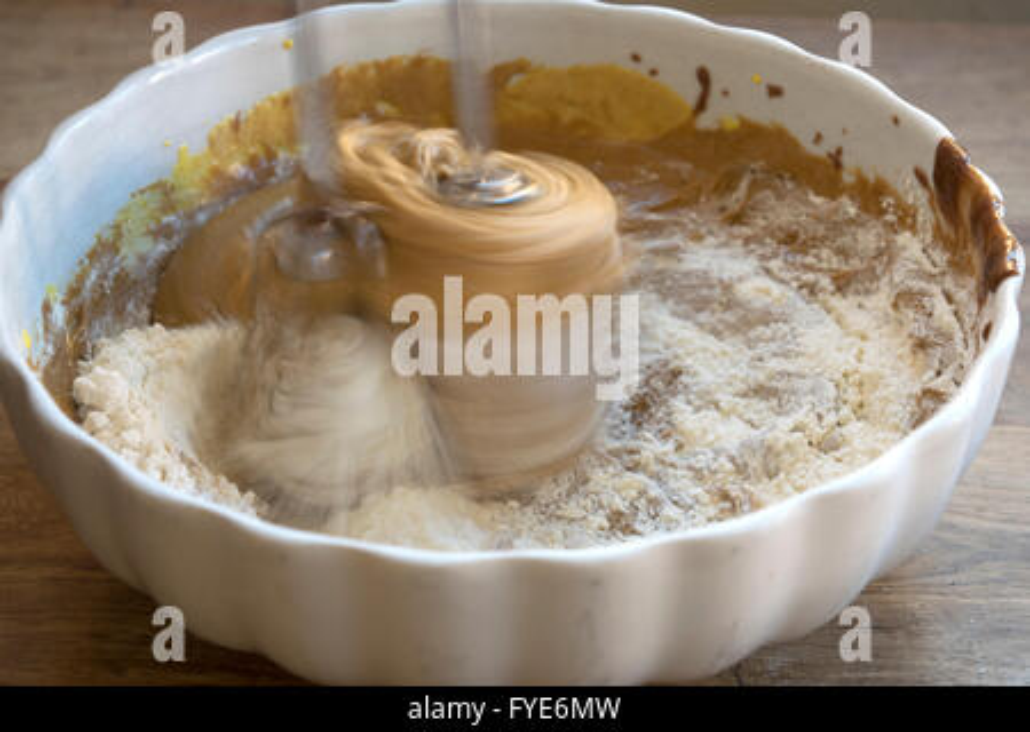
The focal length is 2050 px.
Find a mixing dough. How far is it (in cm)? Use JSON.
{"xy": [722, 335], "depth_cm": 47.4}
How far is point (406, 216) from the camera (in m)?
0.439
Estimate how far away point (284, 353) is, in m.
0.434
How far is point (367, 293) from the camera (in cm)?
43.7
